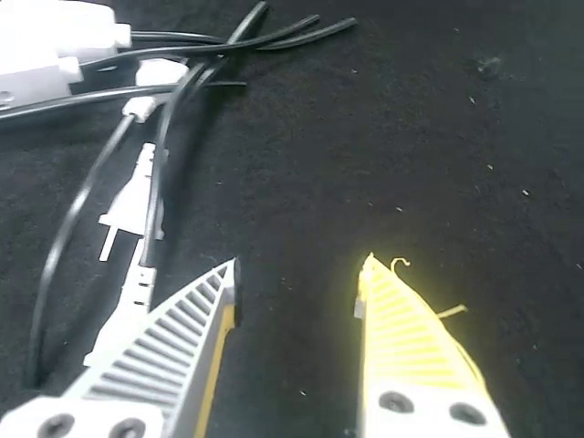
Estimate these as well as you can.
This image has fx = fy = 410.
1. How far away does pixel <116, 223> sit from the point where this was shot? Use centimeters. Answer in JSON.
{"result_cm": 16.7}
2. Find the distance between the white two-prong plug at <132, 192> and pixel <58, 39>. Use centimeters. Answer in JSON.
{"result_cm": 7.9}
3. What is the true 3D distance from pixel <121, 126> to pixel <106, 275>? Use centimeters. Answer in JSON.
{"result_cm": 6.3}
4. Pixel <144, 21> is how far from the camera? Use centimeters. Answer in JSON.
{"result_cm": 22.6}
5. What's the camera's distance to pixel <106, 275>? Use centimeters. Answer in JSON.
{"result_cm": 17.1}
